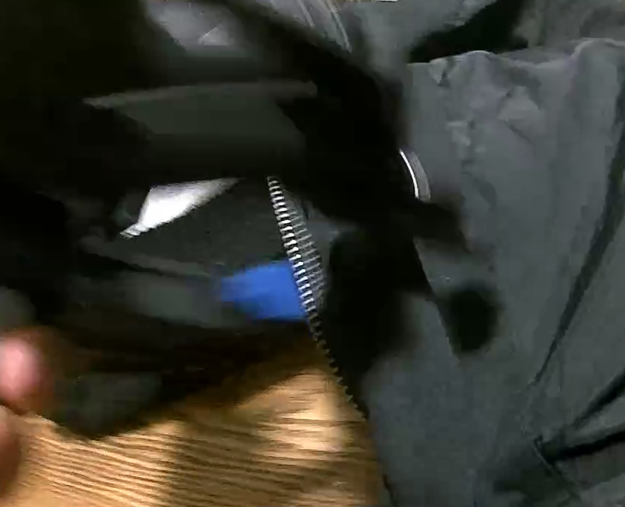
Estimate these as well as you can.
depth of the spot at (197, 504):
22.5 centimeters
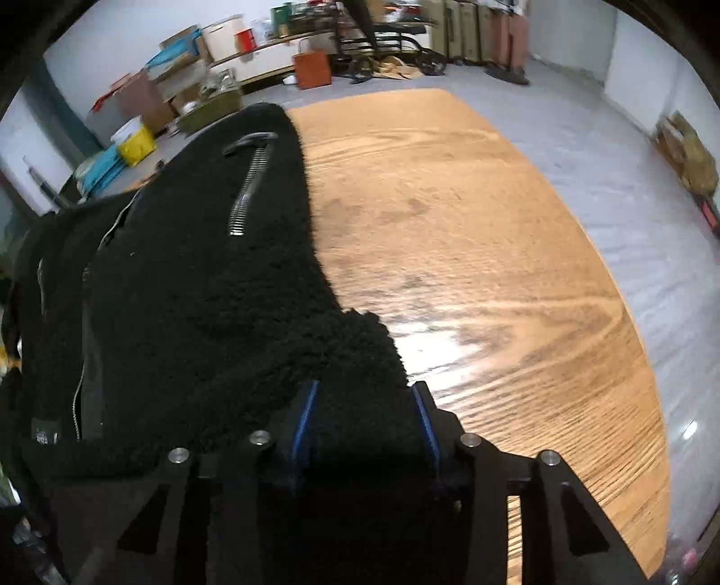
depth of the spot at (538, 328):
15.2 centimeters
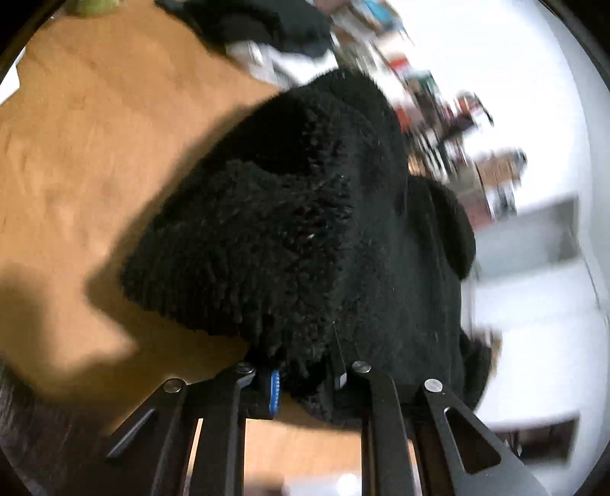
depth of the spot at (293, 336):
9.4 centimeters
